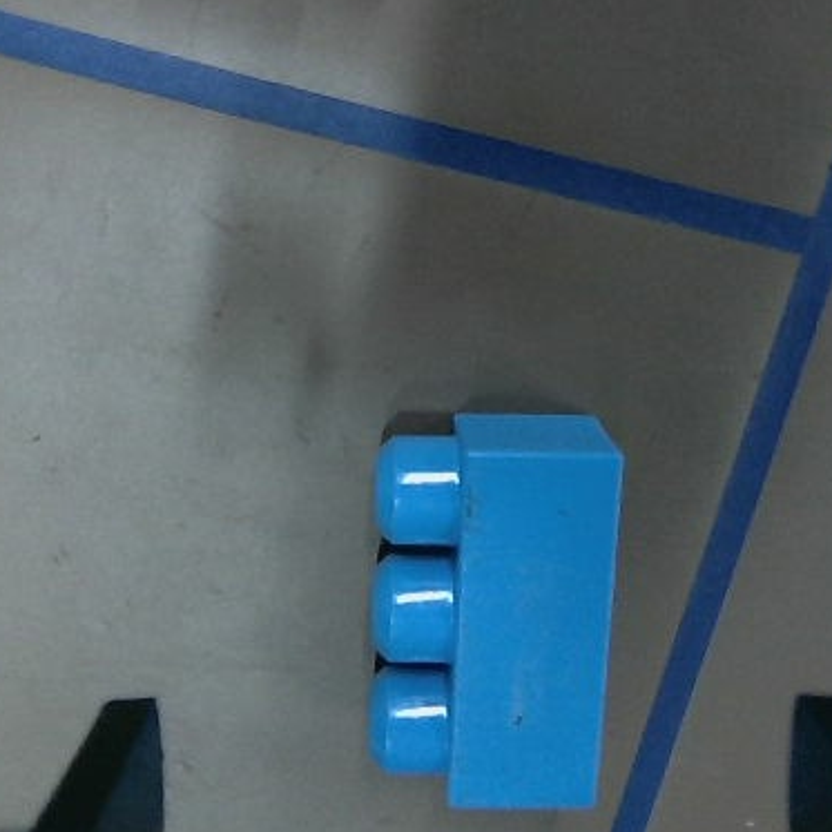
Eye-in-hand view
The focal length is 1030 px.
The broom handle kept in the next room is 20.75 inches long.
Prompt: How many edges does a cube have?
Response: Twelve edges

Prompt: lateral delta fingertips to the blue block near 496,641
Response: Right: 0.9 centimeters

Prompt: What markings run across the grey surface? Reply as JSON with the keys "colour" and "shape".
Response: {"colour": "blue", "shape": "straight lines"}

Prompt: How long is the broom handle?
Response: 20.75 inches

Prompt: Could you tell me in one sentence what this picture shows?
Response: A blue toy brick with three visible studs lies on its side on a grey surface marked with blue lines, with dark gripper tips at the lower edges.

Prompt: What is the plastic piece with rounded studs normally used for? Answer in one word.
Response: Building

